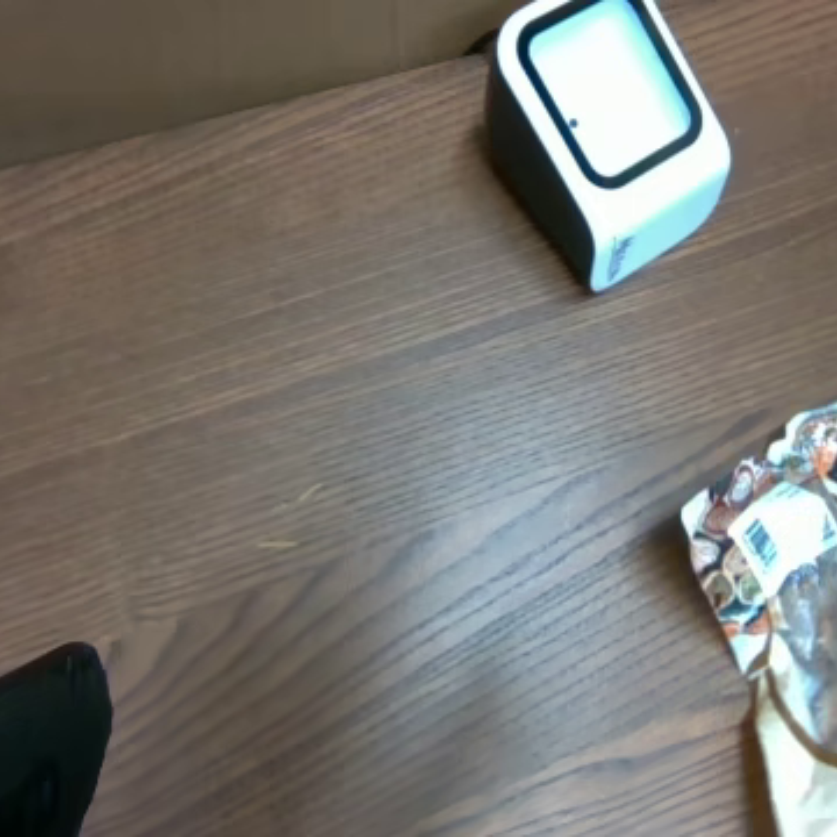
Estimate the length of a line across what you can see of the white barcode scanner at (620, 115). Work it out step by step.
Actual span ≈ 10.3 cm
Opposite edges: (509, 181), (691, 74)
Span in pixels = √((691 - 509)² + (181 - 74)²) = 211 px
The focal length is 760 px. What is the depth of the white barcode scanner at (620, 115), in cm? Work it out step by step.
Distance from the camera = focal length × actual span / span in pixels = 760 × 10.3 / 211 = 37.1 cm
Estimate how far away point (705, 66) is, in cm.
45.9
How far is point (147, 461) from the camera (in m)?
0.361
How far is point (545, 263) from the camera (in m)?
0.411
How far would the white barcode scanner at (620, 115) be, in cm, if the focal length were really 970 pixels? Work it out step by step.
Distance from the camera = focal length × actual span / span in pixels = 970 × 10.3 / 211 = 47.4 cm
